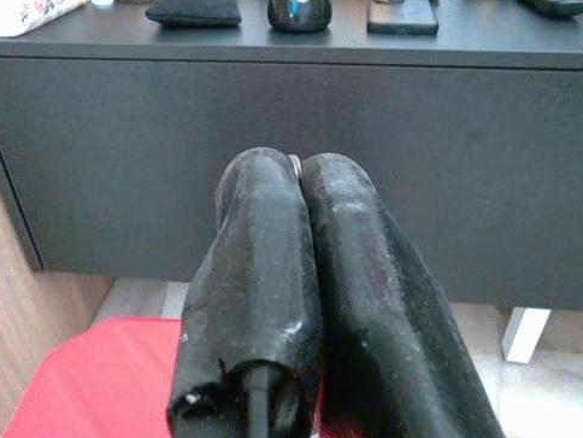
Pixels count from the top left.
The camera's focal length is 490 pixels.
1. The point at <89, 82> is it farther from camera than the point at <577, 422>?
nope
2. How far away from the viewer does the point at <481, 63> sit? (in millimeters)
467 mm
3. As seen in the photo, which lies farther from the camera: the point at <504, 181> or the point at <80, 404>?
the point at <504, 181>
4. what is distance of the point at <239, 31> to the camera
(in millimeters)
512 mm
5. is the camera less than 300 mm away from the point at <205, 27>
nope
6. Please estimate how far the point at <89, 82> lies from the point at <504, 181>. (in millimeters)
466 mm
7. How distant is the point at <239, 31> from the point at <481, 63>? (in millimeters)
250 mm
